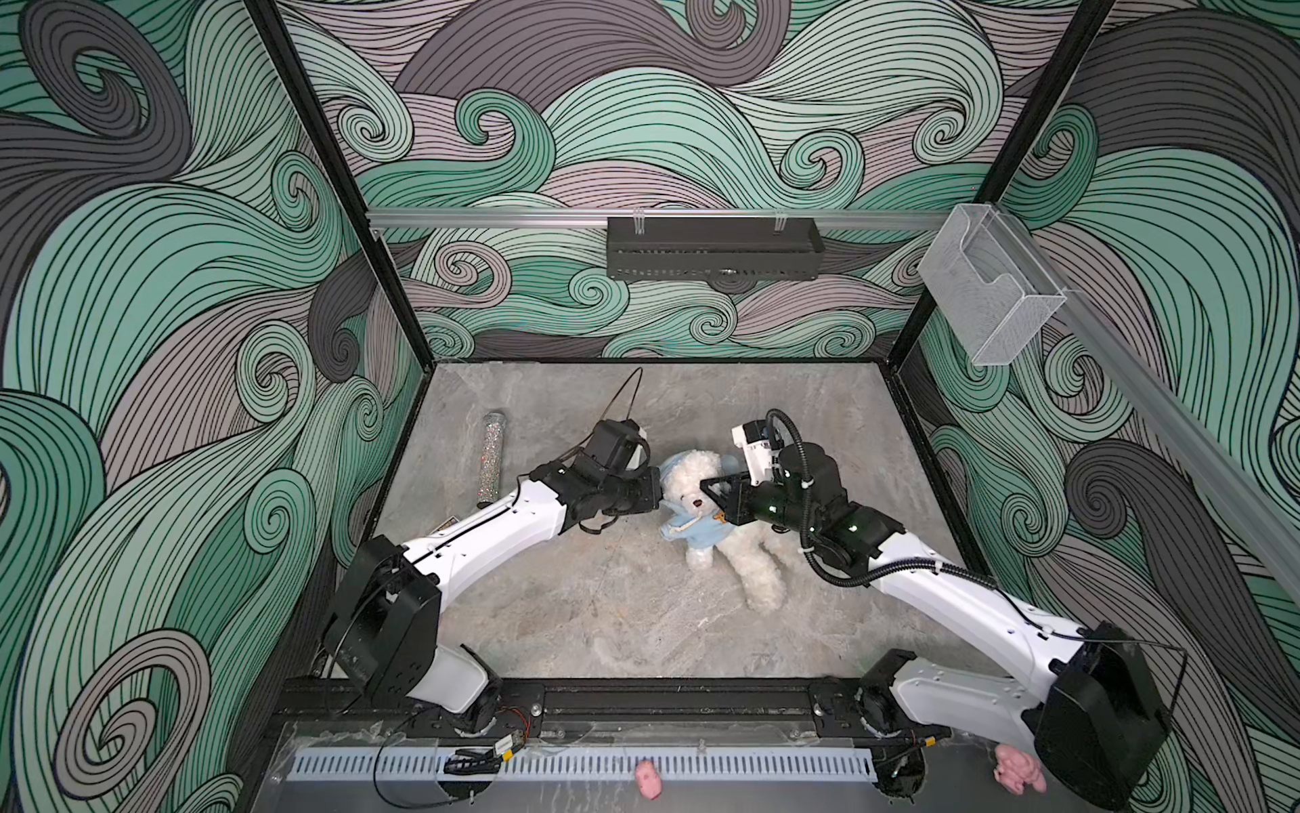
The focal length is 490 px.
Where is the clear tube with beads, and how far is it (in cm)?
(493, 423), 105.5 cm
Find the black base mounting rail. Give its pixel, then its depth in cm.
(609, 707), 76.1 cm
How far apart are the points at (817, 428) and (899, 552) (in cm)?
58.7
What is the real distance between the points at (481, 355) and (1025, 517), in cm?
120.3
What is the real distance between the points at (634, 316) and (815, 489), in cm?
69.6
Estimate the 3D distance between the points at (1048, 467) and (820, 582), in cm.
42.2
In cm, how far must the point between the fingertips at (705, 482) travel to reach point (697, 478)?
2.0
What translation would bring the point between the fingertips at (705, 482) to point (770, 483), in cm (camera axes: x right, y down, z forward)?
8.1, -1.3, -9.1
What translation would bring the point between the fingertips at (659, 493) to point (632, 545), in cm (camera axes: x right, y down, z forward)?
-4.6, 11.3, 8.6
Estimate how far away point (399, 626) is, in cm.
41.9
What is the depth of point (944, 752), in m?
0.716
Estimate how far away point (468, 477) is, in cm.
101.9
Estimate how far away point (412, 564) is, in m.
0.451
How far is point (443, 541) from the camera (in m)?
0.479
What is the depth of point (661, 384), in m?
1.191
